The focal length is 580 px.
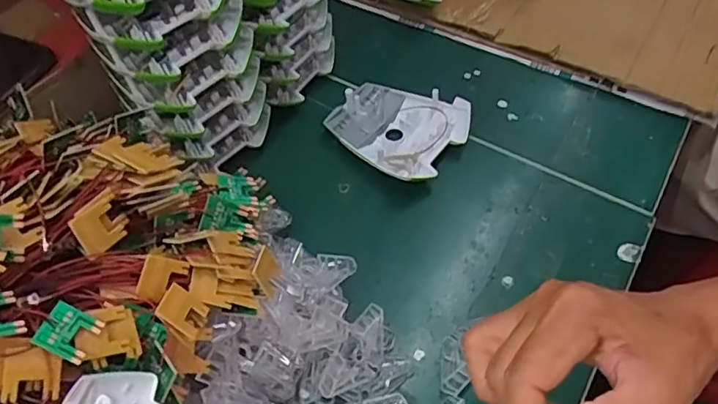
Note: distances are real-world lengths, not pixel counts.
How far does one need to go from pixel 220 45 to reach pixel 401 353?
9.95 inches

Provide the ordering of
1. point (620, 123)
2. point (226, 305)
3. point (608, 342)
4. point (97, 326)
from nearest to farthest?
1. point (608, 342)
2. point (97, 326)
3. point (226, 305)
4. point (620, 123)

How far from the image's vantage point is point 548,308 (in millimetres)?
268

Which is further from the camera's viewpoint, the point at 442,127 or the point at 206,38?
the point at 442,127

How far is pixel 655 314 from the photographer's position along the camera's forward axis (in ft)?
0.872

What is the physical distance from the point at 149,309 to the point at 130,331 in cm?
1.5

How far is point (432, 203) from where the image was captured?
47.4cm

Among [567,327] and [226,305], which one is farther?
[226,305]

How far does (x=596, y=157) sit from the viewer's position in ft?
1.637

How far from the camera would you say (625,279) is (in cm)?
43.4

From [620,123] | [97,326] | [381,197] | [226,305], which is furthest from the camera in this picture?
[620,123]

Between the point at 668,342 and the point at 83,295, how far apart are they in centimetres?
28.7

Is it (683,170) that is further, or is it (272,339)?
(683,170)

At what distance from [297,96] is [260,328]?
0.239 metres

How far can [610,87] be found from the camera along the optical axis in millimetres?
551

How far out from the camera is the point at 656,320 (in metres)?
0.264

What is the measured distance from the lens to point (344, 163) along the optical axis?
493mm

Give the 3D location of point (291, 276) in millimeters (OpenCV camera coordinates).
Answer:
(-45, 49, 381)

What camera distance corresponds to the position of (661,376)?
0.251 m

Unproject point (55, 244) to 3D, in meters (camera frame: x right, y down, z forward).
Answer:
(-0.159, 0.022, 0.304)

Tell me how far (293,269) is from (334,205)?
99 millimetres

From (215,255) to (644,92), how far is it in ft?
1.381

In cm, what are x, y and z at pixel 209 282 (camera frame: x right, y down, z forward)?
(-8.7, 4.7, 33.7)
